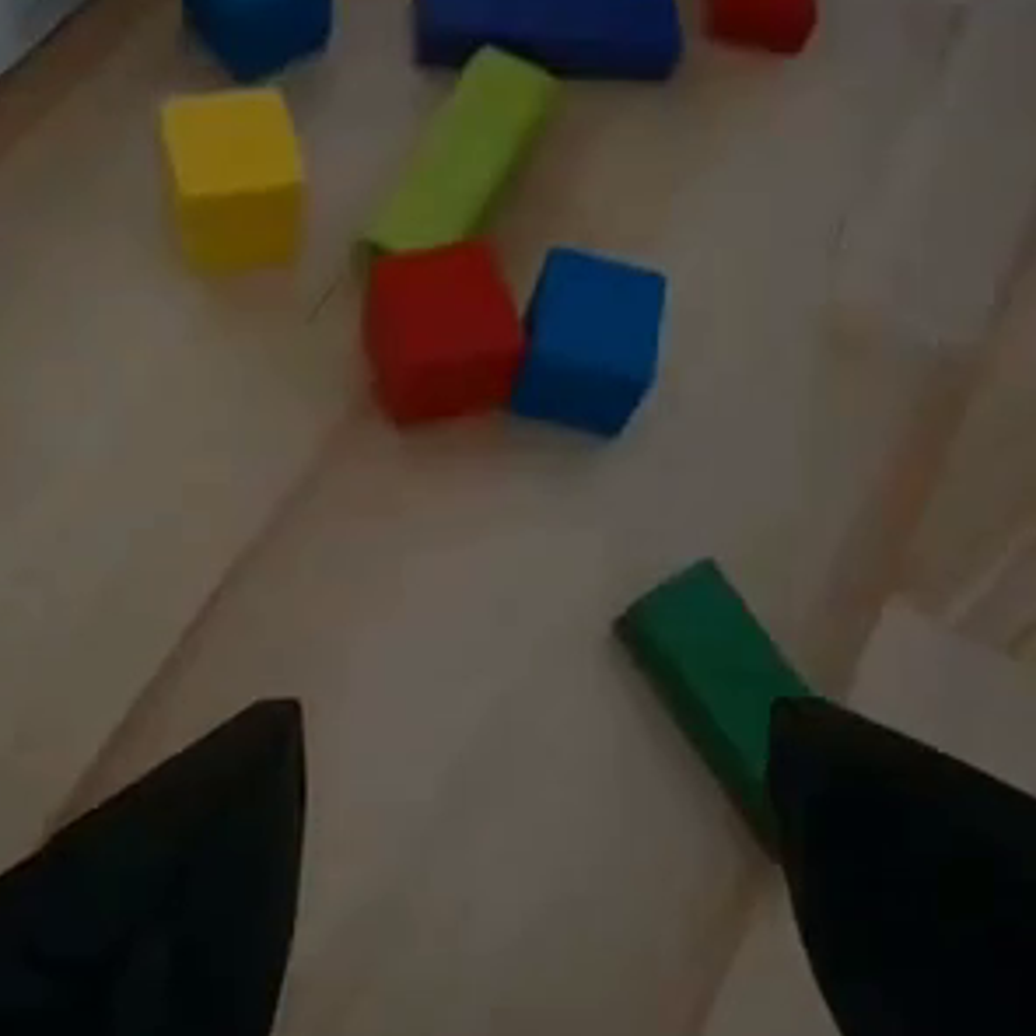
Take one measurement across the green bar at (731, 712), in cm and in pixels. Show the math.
Actual size ≈ 2.8 cm
Edge pixels: (691, 741), (794, 669)
Size in the image = √((794 - 691)² + (741 - 669)²) = 126 px
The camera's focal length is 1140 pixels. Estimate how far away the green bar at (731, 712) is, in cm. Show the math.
Depth = focal length · actual size / size in the image = 1140 · 2.8 / 126 = 25.3 cm
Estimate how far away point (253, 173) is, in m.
0.265
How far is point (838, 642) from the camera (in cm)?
27.4
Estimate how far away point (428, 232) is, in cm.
28.4
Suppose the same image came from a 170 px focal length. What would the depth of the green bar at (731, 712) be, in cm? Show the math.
Depth = focal length · actual size / size in the image = 170 · 2.8 / 126 = 3.8 cm
